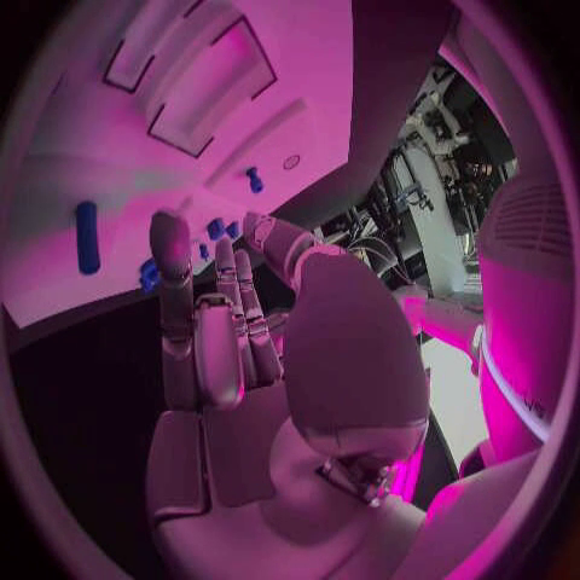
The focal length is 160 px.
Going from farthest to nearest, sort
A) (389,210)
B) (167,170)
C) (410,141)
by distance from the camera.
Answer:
(410,141) → (389,210) → (167,170)

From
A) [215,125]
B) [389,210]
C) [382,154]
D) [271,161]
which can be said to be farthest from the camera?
[389,210]

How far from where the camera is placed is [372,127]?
16.9 cm

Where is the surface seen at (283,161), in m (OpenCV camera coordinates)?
(-0.004, -0.115, 0.164)

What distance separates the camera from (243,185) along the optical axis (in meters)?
0.169

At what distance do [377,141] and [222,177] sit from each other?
0.255m

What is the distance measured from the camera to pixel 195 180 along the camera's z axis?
0.126 meters

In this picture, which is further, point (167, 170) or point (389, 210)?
point (389, 210)

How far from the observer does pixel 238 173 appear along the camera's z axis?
0.145 meters

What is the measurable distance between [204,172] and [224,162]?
1.9 cm

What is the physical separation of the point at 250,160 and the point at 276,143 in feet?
0.090

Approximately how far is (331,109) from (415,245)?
5.231 ft

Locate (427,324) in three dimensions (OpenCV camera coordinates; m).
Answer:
(0.415, 0.086, 0.373)

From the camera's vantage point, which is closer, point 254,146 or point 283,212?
point 254,146

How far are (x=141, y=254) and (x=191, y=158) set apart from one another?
0.138 meters

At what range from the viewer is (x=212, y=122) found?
73mm

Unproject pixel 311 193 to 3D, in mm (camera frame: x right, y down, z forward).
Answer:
(50, -155, 310)

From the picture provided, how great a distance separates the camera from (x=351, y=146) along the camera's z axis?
0.656 ft

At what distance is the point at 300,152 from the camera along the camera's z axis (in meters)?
0.165

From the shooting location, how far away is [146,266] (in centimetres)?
18.4

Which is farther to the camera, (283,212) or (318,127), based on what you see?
(283,212)

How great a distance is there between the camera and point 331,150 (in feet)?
0.625

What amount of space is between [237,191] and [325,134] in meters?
0.117
